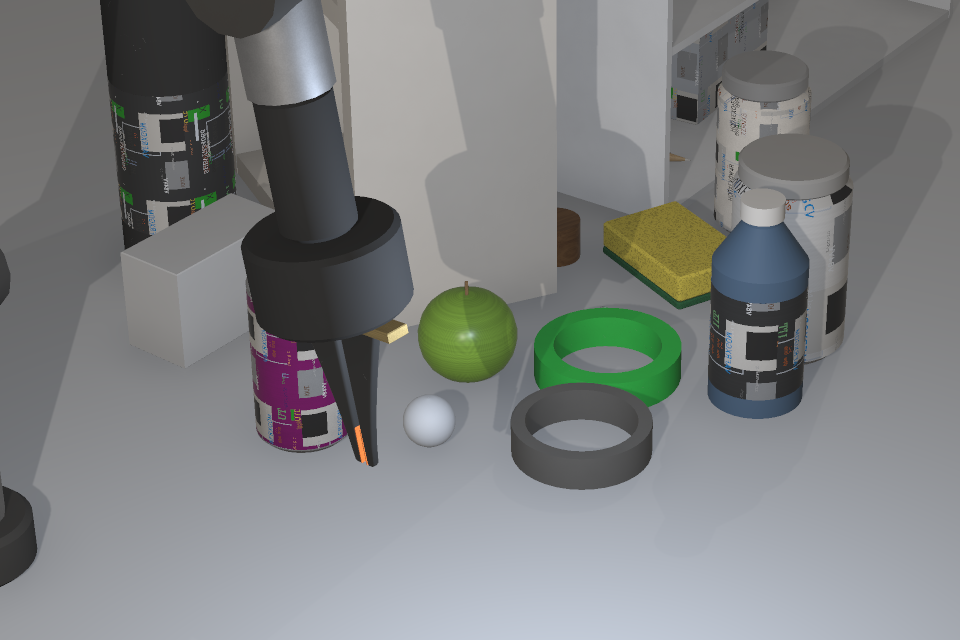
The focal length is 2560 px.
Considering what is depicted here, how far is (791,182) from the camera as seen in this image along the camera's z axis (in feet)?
5.686

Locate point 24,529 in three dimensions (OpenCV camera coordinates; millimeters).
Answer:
(-284, 131, 1596)

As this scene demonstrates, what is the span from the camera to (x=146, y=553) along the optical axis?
5.334 ft

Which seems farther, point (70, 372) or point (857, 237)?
point (857, 237)

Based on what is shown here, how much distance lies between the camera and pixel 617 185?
2.003 meters

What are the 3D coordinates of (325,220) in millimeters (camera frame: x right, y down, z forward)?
(-79, -51, 1306)

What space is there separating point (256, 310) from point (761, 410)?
52.0 centimetres

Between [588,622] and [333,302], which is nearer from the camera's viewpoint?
[333,302]

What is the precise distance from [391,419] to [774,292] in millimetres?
277

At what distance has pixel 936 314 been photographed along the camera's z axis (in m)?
1.867

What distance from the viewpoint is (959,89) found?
2194 mm

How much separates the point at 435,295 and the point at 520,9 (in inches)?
8.80

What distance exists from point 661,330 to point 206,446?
13.06 inches

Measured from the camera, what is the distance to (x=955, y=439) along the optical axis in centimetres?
172.3

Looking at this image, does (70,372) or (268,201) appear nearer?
(70,372)

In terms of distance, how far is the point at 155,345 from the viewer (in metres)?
1.829

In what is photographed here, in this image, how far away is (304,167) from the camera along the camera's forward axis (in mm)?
1292
